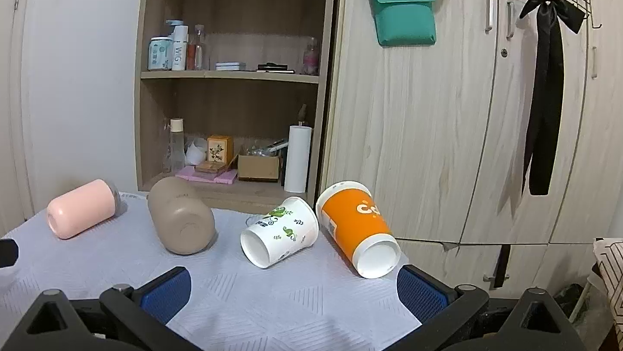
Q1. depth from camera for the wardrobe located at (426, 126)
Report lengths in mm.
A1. Maybe 675 millimetres.

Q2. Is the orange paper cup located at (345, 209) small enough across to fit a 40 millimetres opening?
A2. no

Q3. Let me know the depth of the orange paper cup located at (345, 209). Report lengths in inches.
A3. The camera is 16.6 inches from the orange paper cup located at (345, 209).

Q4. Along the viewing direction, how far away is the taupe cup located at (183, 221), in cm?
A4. Looks like 36.4 centimetres.

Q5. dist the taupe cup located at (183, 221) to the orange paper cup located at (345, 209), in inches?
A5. Around 8.2 inches, point to point.

